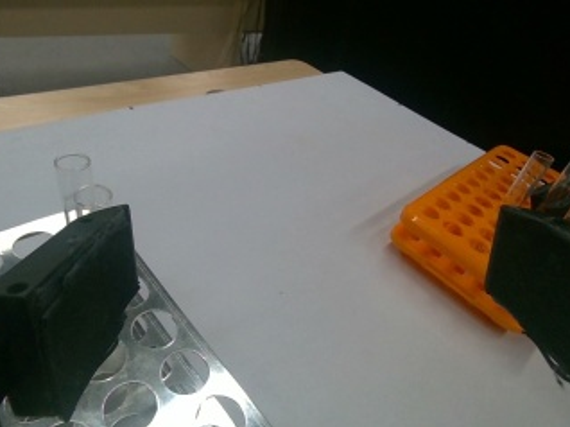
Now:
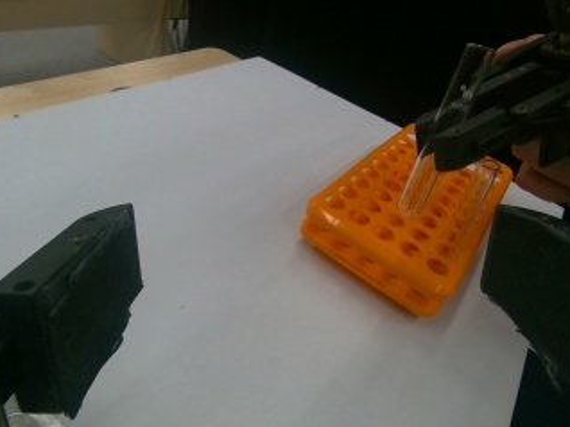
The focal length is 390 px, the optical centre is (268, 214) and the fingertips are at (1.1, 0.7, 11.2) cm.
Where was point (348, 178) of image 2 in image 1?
[440, 190]
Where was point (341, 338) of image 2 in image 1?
[429, 341]
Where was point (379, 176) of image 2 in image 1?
[470, 192]
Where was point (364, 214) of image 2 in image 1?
[458, 225]
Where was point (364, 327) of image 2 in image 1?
[451, 334]
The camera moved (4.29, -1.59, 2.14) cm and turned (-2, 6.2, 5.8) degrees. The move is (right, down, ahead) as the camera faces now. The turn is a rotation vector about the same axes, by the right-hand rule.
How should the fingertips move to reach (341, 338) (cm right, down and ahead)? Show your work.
Same point in image 1: (429, 341)
Lens distortion: small
With the camera's turn undone = (429, 341) rotated by (2, -6.2, -5.8) degrees = (391, 308)
Shift in x = 391 − 341 = 50 px
Pixels from centre = 391 − 268 = 123 px
Depth = (focal length × move right − pixels from centre × move ahead) ÷ shift = (390 × 4.29 − 123 × 2.14) ÷ 50 = (1673.1 − 263.22) ÷ 50 = 1409.88 ÷ 50 = 28.2 cm
Right of the camera = (x − centre x) × depth ÷ focal length = (341 − 268) × 28.2 ÷ 390 = 5.3 cm
Down from the camera = (y − centre y) × depth ÷ focal length = (338 − 214) × 28.2 ÷ 390 = 9.0 cm
Offset = (right, down, depth) − fingertips = (5.3, 9.0, 28.2) − (1.1, 0.7, 11.2) = (4.2, 8.3, 17.0) cm
Is that point where the fingertips would close? no
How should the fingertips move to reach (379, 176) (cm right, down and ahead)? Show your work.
Same point in image 1: (470, 192)
Lens distortion: small
With the camera's turn undone = (470, 192) rotated by (2, -6.2, -5.8) degrees = (416, 162)
Shift in x = 416 − 379 = 37 px
Pixels from centre = 416 − 268 = 148 px
Depth = (focal length × move right − pixels from centre × move ahead) ÷ shift = (390 × 4.29 − 148 × 2.14) ÷ 37 = (1673.1 − 316.72) ÷ 37 = 1356.38 ÷ 37 = 36.7 cm
Right of the camera = (x − centre x) × depth ÷ focal length = (379 − 268) × 36.7 ÷ 390 = 10.4 cm
Down from the camera = (y − centre y) × depth ÷ focal length = (176 − 214) × 36.7 ÷ 390 = -3.6 cm
Offset = (right, down, depth) − fingertips = (10.4, -3.6, 36.7) − (1.1, 0.7, 11.2) = (9.3, -4.3, 25.5) cm
Is that point where the fingertips would close? no
